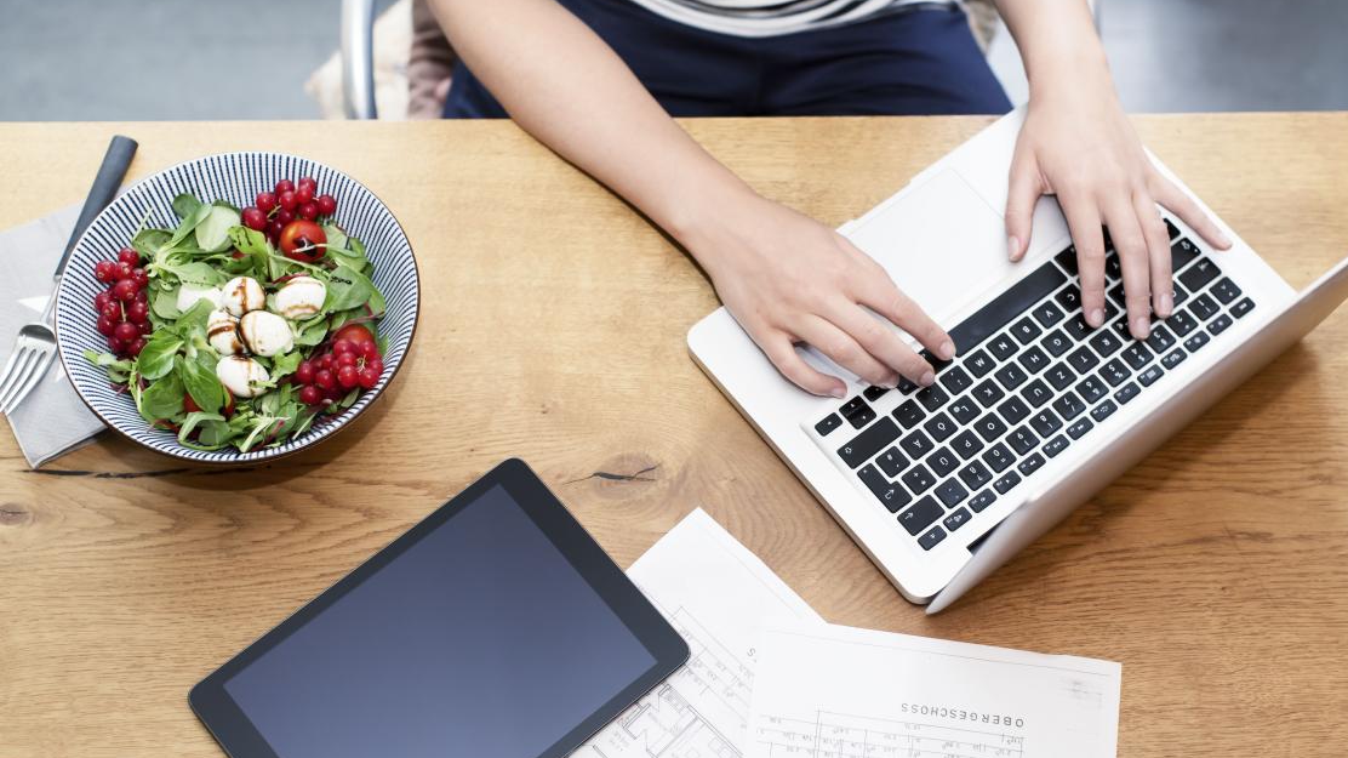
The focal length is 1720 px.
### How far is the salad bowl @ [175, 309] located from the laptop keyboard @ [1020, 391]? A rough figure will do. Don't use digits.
Fifty-one centimetres.

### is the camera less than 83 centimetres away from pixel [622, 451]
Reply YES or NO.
NO.

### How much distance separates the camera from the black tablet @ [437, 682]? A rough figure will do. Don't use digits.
One hundred one centimetres.

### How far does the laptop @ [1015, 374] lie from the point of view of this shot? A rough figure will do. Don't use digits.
One hundred six centimetres.

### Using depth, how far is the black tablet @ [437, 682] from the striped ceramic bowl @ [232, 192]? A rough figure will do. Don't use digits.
Thirty-three centimetres.

